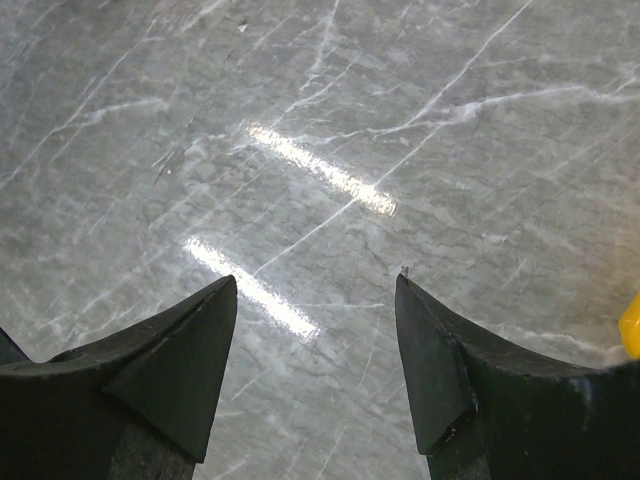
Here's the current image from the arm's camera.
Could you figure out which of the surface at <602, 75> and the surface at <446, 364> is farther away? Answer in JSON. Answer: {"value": "surface at <602, 75>"}
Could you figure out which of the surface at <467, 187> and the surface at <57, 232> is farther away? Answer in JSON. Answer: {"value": "surface at <57, 232>"}
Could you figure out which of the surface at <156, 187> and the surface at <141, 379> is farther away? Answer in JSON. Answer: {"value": "surface at <156, 187>"}
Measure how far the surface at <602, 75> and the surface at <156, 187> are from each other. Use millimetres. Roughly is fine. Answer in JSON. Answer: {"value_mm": 395}
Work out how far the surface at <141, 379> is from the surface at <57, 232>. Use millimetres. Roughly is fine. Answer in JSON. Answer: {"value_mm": 438}
